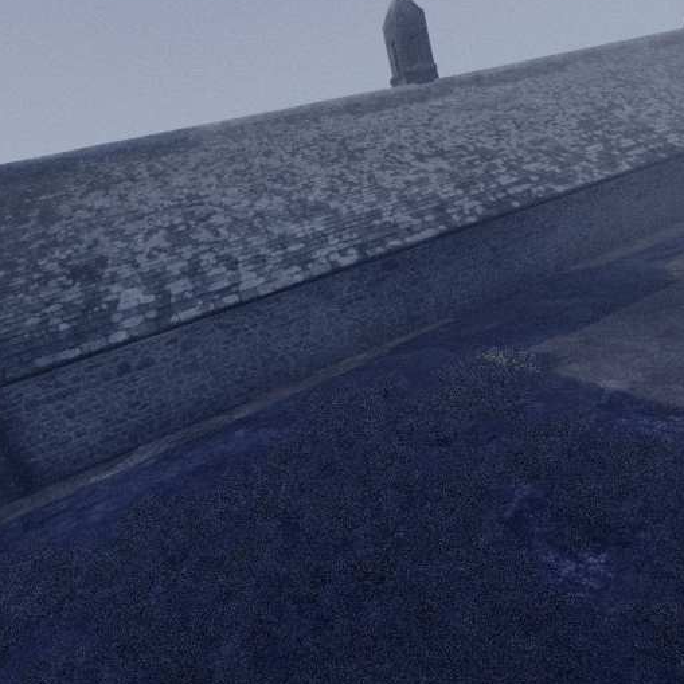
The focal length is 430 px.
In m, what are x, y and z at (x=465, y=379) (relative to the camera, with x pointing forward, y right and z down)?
(9.27, 2.63, 0.77)

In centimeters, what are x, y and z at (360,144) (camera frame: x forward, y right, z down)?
(1685, 74, -793)

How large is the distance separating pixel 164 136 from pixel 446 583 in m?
17.5

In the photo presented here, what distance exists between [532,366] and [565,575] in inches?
224

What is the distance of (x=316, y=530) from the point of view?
622 cm

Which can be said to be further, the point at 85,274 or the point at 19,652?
the point at 85,274

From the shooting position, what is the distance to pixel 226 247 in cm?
1308

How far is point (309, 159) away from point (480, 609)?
50.2 ft

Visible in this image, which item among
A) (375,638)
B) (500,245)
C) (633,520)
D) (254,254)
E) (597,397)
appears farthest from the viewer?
(500,245)

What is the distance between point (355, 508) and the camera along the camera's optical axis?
6431 millimetres

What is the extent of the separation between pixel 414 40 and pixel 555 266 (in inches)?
507

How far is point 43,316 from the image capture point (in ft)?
36.9

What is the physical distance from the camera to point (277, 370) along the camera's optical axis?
13.0 m

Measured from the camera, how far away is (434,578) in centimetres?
508

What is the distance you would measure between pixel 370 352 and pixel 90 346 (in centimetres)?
789

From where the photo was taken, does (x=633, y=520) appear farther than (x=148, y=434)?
No

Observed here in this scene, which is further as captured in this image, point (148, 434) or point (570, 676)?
point (148, 434)

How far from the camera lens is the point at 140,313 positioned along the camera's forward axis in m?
11.5

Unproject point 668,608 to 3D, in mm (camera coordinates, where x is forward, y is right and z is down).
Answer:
(4132, 2991, 2425)

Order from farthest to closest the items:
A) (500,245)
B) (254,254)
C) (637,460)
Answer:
(500,245) → (254,254) → (637,460)

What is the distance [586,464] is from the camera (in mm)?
6158

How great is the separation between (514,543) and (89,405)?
10400 mm

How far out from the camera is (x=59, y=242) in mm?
12689
